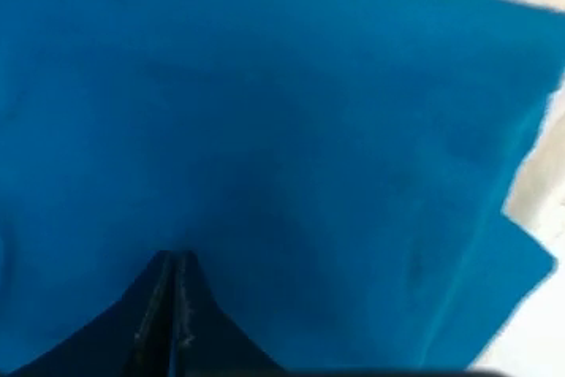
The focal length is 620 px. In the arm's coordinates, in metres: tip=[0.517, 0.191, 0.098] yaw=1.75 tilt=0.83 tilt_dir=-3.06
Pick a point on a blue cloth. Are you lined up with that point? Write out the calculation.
Blue cloth: pixel (5, 60)
Spot straight below the gripper: (170, 257)
Offset right in the image ≈ -0.041 m
Offset up in the image ≈ 0.049 m
Image right, in the arm's axes = (cos(yaw), sin(yaw)) = (cos(1.75), sin(1.75)) = (-0.178, 0.984)
Image up, in the arm's axes = (-sin(yaw), cos(yaw)) = (-0.984, -0.178)
Move = offset right × image right + offset up × image up = -0.041 × (-0.178, 0.984) + 0.049 × (-0.984, -0.178) = (-0.041, -0.049) m
Target = tip + move = (0.517, 0.191) + (-0.041, -0.049) = (0.476, 0.142) m
Distance to move = √((-0.041)² + (-0.049)²) = 0.064 m
Lined up (within 0.02 m)? 0.064 ≥ 0.02, so no
